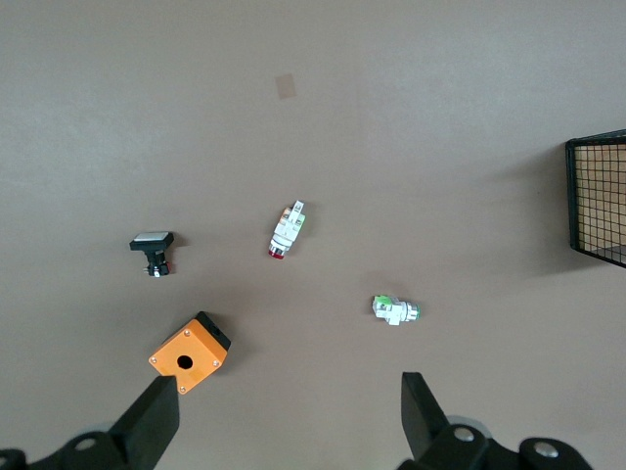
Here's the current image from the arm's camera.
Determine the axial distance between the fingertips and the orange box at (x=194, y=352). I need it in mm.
~340 mm.

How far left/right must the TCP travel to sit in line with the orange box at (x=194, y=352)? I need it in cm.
15.6 cm left.

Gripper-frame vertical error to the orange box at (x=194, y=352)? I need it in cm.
12.3 cm down.

